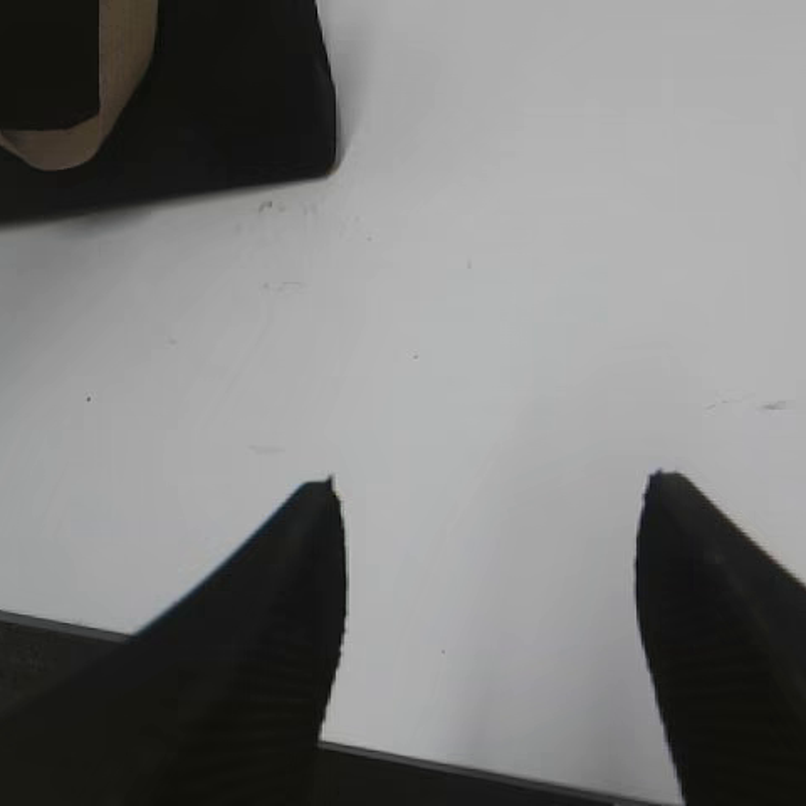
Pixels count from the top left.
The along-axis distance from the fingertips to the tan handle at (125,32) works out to 32.1 cm.
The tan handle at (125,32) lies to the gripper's left.
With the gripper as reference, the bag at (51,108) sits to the left.
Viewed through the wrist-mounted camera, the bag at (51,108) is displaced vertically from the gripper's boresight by 2.3 cm up.
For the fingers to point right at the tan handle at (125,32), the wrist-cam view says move up.
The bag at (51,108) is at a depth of 40.3 cm.
